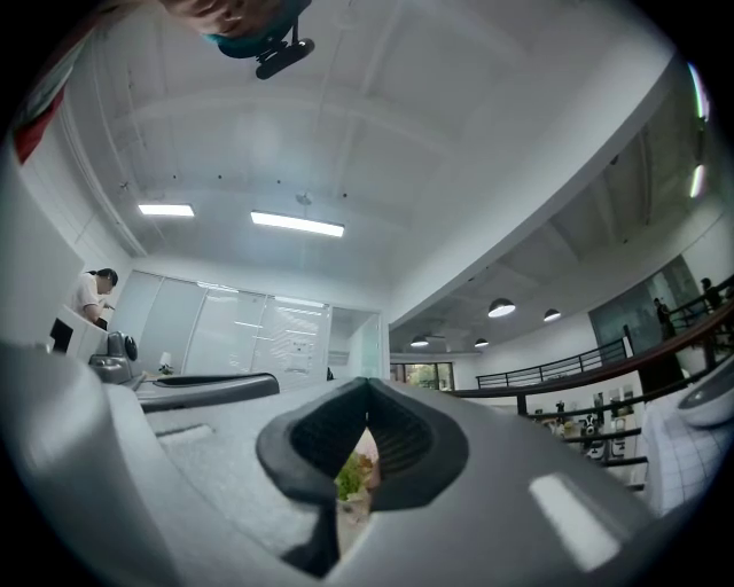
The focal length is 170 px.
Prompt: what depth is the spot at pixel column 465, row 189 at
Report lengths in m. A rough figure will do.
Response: 1.73 meters

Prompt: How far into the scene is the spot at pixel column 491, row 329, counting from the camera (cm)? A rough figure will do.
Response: 618 centimeters

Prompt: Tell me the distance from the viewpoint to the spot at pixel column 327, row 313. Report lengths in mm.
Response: 2953 millimeters

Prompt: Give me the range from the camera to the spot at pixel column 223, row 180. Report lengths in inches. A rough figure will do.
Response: 82 inches

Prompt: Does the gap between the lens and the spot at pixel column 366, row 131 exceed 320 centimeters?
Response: no

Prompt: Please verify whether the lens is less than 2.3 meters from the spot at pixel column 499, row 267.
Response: no

